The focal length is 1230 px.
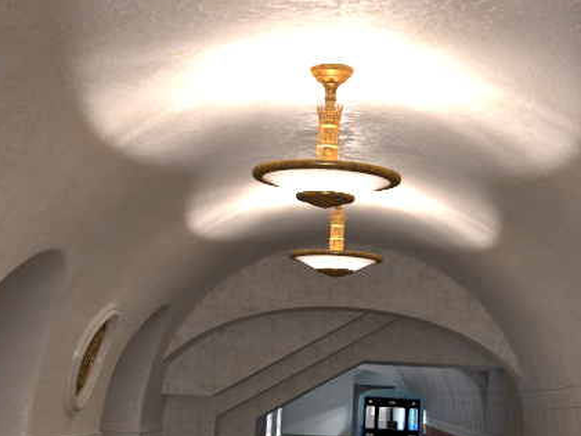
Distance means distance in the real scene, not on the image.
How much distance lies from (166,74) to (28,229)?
5.97 ft

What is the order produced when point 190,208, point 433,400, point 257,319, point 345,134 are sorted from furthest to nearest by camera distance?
point 433,400 → point 257,319 → point 190,208 → point 345,134

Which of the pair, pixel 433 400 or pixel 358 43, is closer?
pixel 358 43

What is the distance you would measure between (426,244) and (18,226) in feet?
26.5

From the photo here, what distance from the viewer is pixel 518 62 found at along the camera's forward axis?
7295 millimetres

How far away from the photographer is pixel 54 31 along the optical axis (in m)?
6.43

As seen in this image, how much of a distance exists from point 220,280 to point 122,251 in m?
5.88

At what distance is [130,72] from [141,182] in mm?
2666

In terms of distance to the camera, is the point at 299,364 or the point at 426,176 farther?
the point at 299,364

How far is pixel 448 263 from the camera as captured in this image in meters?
16.5

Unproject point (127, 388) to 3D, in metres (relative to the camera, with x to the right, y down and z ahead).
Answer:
(-2.28, 2.39, 17.14)

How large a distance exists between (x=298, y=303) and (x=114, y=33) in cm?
1120

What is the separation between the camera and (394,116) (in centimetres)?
961

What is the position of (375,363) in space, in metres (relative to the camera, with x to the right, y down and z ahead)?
(1.50, 2.57, 21.58)

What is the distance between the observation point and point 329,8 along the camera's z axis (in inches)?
281

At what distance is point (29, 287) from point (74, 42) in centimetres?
448

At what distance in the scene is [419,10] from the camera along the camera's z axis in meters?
6.97

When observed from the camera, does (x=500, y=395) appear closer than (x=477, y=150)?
No

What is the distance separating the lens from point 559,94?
7446mm

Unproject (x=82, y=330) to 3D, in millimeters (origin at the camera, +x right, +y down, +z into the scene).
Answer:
(-2086, 1124, 12250)

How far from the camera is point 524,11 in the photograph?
6.46 m

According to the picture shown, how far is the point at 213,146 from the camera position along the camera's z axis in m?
10.2

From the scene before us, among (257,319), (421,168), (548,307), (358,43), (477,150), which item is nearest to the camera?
(358,43)
